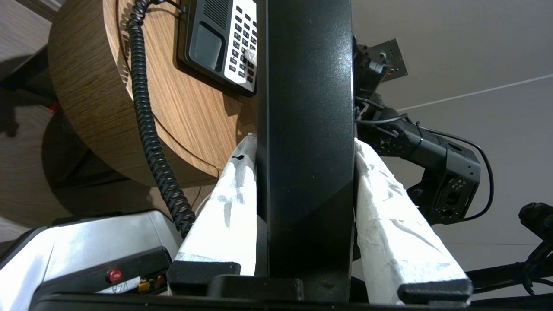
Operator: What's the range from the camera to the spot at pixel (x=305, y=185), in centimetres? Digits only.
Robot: 9.5
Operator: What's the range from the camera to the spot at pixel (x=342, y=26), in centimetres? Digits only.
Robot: 9.3
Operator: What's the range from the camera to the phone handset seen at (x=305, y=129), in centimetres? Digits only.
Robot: 9.4
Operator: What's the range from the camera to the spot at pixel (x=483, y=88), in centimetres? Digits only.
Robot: 89.9
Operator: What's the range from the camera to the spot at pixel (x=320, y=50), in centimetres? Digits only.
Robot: 9.3
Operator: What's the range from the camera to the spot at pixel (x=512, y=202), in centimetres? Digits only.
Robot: 77.0
